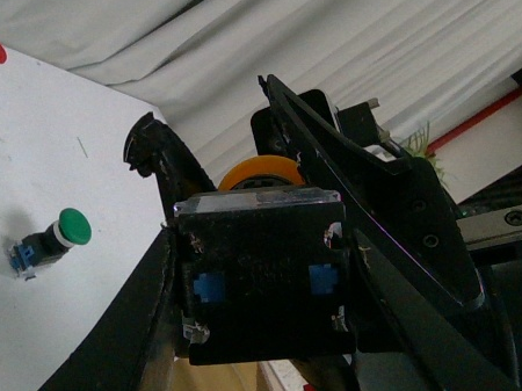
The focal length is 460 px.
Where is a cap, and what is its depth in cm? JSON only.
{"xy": [75, 229], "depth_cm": 44.4}
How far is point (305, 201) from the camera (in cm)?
8.9
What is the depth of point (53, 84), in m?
0.73
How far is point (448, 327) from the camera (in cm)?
7.1
